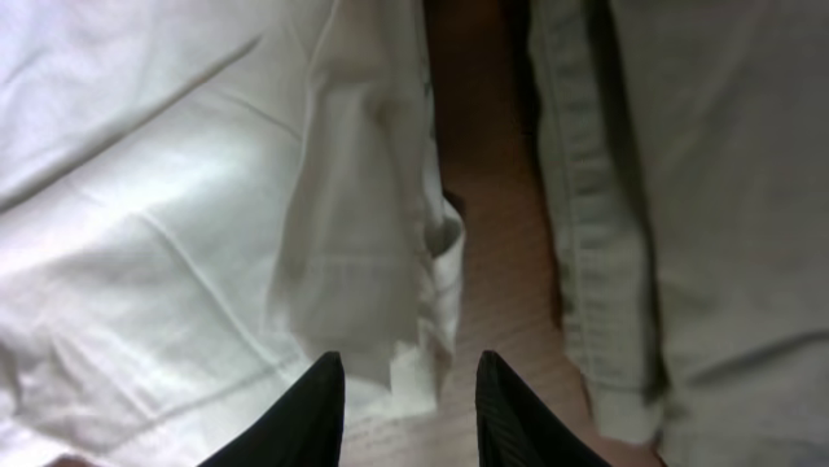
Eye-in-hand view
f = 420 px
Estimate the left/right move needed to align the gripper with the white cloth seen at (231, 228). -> 67 mm left.
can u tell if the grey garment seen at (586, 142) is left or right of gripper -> Right.
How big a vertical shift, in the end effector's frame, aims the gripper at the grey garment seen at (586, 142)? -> 43 mm up.
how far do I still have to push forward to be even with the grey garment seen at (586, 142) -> 56 mm.
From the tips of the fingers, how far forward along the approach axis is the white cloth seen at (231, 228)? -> 70 mm.
